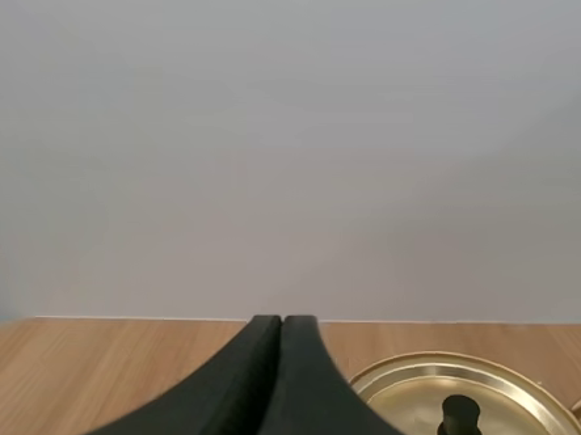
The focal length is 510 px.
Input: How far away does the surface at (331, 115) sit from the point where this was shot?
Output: about 471mm
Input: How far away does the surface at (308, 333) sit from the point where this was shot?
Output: about 117mm
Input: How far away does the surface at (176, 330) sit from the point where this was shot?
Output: about 557mm
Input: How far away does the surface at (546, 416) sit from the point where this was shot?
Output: about 330mm
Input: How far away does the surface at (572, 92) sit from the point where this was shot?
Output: about 443mm
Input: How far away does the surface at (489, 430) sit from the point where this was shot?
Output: about 318mm
